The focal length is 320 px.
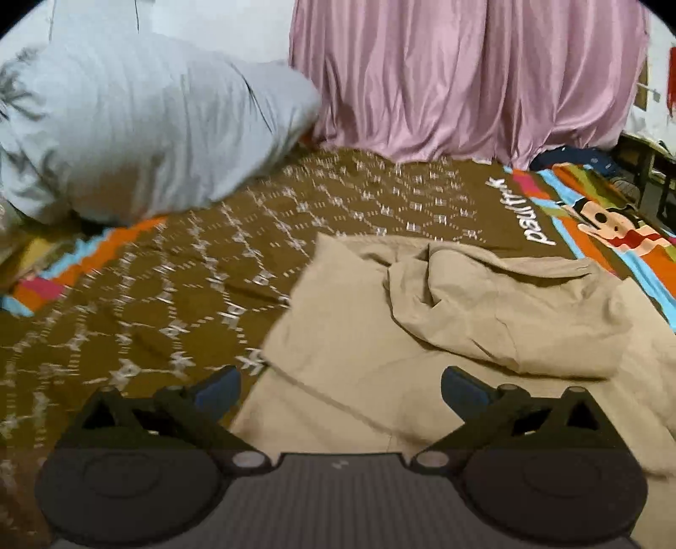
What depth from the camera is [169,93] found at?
47.4 cm

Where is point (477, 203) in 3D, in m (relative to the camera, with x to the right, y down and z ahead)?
(0.322, -0.212, 0.669)

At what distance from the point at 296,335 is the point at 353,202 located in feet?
1.37

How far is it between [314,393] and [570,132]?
1602mm

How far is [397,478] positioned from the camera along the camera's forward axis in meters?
0.05

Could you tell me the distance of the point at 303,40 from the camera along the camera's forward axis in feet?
3.26

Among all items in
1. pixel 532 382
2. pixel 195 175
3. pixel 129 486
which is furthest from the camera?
pixel 195 175

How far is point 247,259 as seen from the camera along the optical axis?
0.44 meters

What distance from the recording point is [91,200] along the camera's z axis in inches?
17.66

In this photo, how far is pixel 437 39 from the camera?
81.2cm

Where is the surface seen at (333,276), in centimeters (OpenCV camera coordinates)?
(-1.0, -1.9, 38.2)

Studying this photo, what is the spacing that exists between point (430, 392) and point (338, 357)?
85 millimetres

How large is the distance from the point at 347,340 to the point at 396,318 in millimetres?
60

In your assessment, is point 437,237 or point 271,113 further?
point 271,113

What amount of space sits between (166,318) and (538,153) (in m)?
1.45

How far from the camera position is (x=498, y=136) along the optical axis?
1125 mm

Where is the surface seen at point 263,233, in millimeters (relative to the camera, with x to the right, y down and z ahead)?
(-133, -101, 513)

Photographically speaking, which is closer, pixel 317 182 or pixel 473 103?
pixel 317 182

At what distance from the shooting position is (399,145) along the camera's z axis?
93.6 cm

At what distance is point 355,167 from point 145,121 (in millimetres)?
559

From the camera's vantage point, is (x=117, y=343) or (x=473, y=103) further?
(x=473, y=103)

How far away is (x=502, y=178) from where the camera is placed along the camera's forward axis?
0.86 metres

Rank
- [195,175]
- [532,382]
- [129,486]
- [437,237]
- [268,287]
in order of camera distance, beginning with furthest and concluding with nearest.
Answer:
[195,175] > [437,237] > [268,287] > [532,382] > [129,486]
